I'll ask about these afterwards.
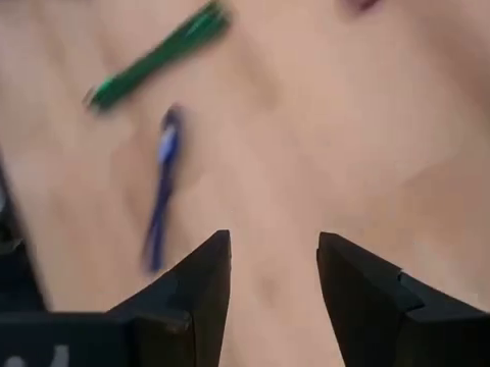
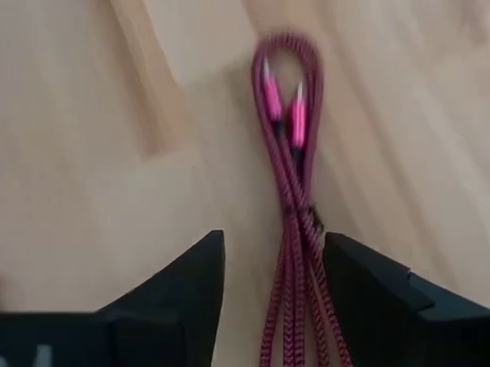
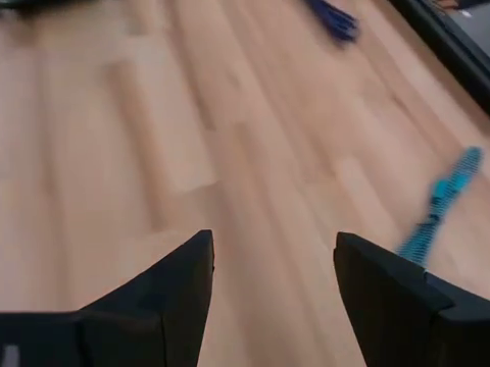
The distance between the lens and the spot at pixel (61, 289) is 0.250 m.
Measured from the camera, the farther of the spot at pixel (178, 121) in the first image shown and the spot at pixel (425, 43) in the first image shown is the spot at pixel (178, 121) in the first image shown.
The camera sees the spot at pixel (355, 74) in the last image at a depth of 0.337 m.
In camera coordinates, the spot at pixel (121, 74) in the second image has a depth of 0.146 m.
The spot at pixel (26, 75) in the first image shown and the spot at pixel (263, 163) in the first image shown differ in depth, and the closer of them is the spot at pixel (263, 163) in the first image shown.
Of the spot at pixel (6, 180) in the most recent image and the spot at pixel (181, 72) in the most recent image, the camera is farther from the spot at pixel (181, 72) in the most recent image.
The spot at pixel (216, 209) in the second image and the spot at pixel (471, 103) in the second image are 0.119 m apart.
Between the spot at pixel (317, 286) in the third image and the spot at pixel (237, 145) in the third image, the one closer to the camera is the spot at pixel (317, 286) in the third image.
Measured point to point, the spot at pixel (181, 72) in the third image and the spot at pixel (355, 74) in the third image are 0.179 m apart.
